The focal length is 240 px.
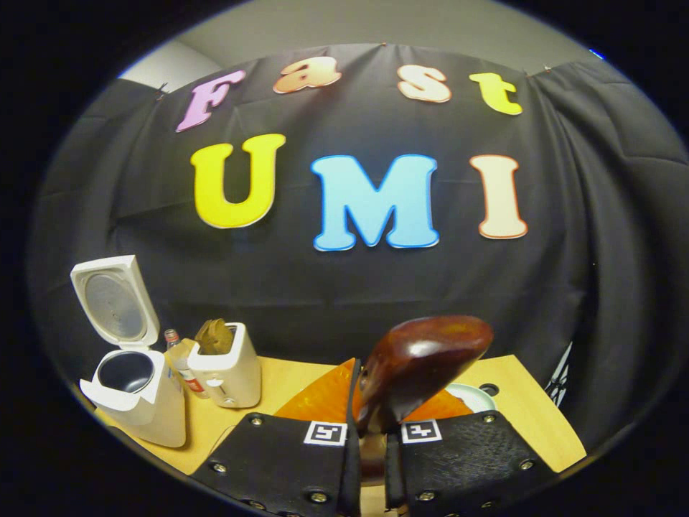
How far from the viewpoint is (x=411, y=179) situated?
0.590 meters

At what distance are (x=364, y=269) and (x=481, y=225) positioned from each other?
14.82 inches

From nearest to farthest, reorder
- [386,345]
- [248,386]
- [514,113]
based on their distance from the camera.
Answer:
[386,345], [248,386], [514,113]

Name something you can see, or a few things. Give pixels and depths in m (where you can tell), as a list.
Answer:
- white chopstick holder [228,373]: 0.361 m
- cooker [133,394]
- small bottle [179,362]
- wooden spoon [411,373]: 0.051 m

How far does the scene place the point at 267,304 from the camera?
664 millimetres

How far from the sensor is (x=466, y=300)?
2.005 feet

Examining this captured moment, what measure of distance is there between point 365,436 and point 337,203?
0.600 metres

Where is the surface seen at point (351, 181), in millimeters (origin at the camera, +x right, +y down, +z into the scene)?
(15, -239, 601)

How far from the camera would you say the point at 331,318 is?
66.3 cm

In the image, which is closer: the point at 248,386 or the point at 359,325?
the point at 248,386

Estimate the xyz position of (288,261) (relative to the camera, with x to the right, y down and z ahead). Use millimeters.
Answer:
(-158, 10, 642)

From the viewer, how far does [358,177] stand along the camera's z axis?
1.963 ft

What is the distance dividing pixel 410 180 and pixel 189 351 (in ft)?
2.454

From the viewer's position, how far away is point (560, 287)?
490mm

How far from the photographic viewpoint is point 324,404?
0.086 m

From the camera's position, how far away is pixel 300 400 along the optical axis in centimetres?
8.9

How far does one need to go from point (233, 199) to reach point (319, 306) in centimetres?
44.1

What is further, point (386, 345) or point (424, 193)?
point (424, 193)
